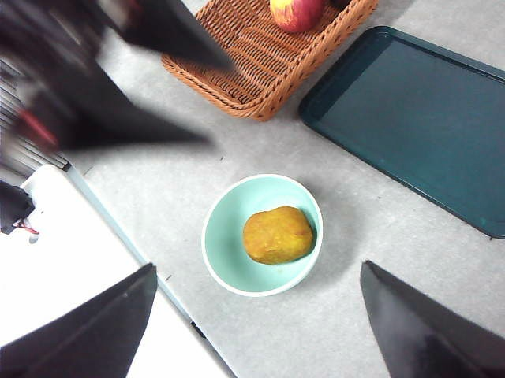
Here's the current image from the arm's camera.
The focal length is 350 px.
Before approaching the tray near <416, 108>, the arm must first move 0.174 m right and 0.012 m up.
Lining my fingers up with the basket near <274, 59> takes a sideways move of 0.021 m right.
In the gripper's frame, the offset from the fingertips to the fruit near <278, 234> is 0.018 m right, 0.093 m down and 0.198 m forward.
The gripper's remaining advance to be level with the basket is 0.409 m.
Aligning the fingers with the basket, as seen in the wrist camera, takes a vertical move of 0.060 m up.
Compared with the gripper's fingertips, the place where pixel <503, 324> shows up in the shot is lower.
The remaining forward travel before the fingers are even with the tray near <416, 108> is 0.296 m.
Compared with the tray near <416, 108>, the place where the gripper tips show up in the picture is lower.
